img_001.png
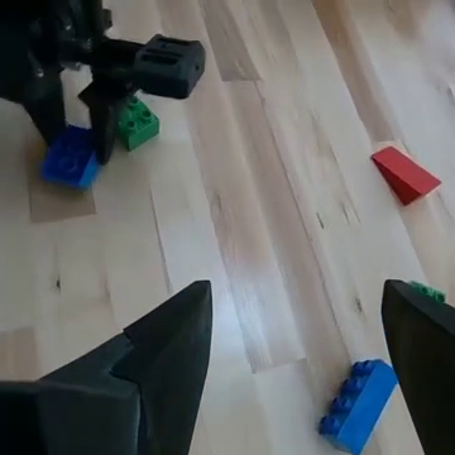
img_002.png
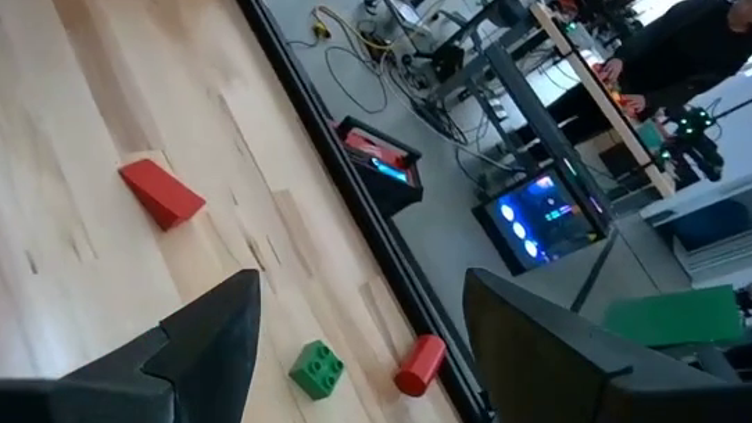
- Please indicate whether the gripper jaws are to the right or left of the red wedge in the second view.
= right
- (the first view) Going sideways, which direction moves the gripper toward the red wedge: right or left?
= right
